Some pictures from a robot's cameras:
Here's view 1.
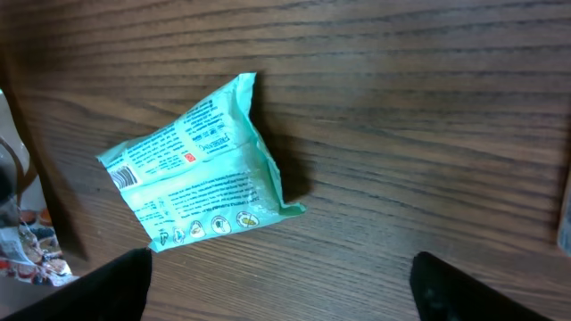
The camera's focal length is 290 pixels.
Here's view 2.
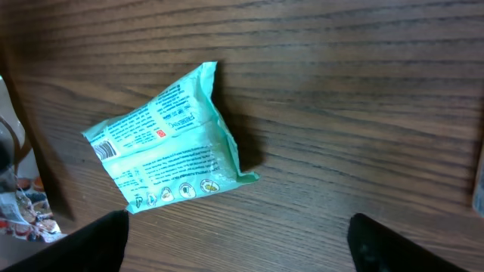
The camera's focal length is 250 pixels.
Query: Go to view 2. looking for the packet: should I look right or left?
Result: Left.
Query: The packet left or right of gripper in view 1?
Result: Left.
